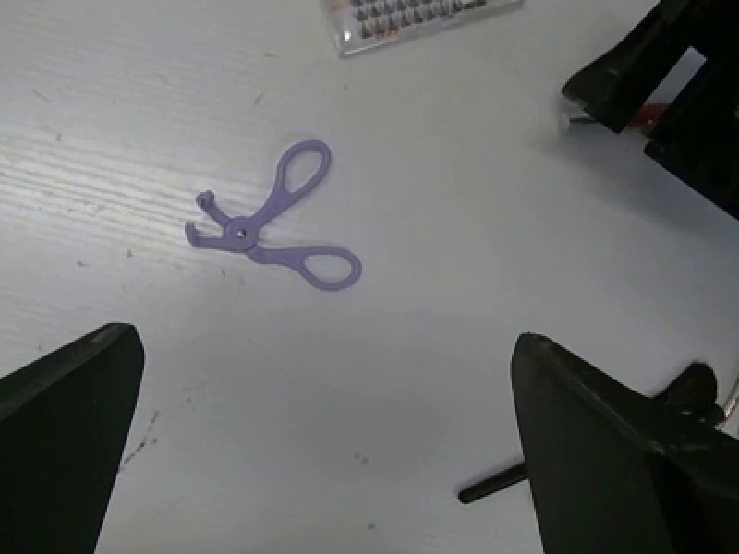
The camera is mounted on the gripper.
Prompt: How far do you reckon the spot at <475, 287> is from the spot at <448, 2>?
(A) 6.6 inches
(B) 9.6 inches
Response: (A) 6.6 inches

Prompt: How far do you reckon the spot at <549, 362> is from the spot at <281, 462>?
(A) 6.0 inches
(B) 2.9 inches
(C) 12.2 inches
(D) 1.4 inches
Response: (C) 12.2 inches

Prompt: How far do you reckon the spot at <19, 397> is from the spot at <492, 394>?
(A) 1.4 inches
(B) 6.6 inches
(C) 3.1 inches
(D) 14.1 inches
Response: (D) 14.1 inches

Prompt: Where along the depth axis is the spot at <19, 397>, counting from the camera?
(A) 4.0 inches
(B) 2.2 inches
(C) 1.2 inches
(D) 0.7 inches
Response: (A) 4.0 inches

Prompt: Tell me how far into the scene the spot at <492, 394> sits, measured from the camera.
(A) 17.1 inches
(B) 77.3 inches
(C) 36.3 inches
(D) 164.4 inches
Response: (A) 17.1 inches

